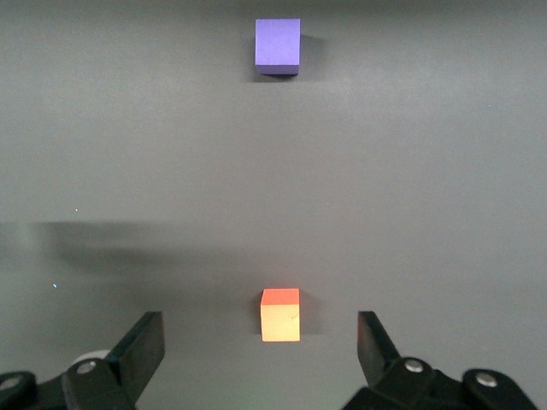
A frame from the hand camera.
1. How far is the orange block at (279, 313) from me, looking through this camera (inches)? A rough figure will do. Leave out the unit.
20
